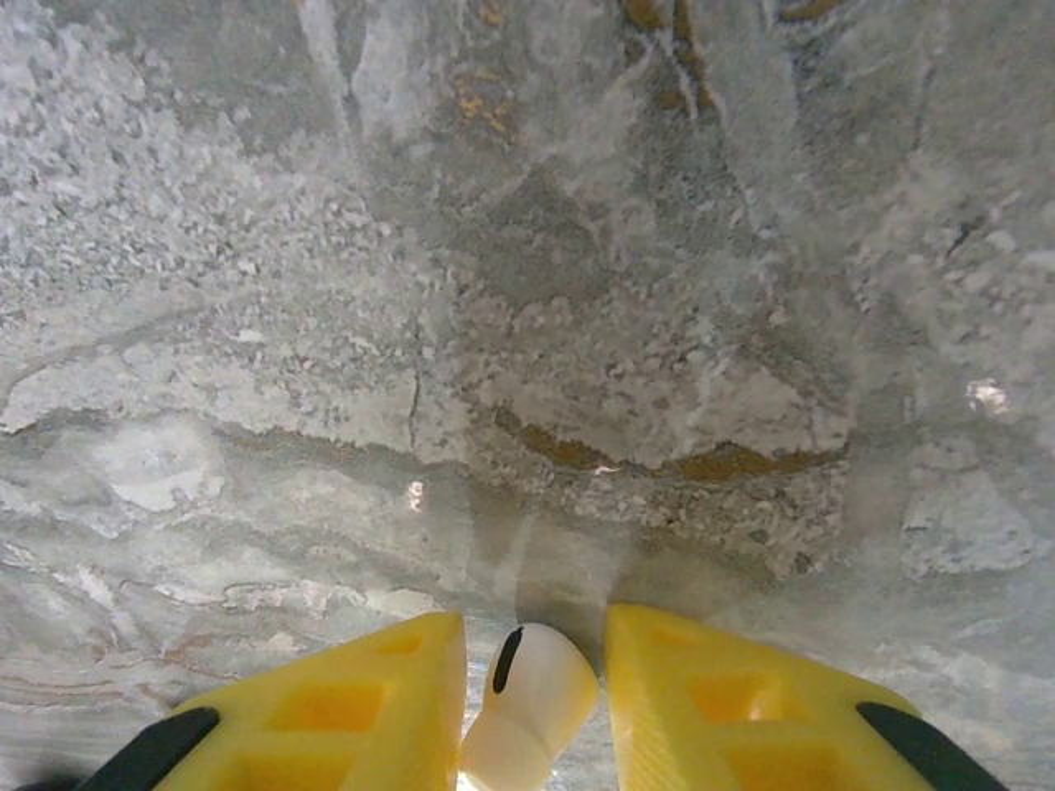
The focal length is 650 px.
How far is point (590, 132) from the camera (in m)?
0.06
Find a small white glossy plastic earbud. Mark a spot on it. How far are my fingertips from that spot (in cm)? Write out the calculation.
Where the fingertips would meet: at (537, 639), depth ≈ 9.3 cm
Small white glossy plastic earbud: at (544, 691), depth ≈ 8.7 cm
Forward = object depth - fingertip depth = 8.7 - 9.3 = -0.6 cm
Right of the fingertips ≈ 0.1 cm
Down from the fingertips ≈ 0.5 cm
Distance = √(forward² + right² + down²) = √((-0.6)² + 0.1² + 0.5²) = 0.8 cm
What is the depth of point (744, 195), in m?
0.06
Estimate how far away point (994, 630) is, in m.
0.08
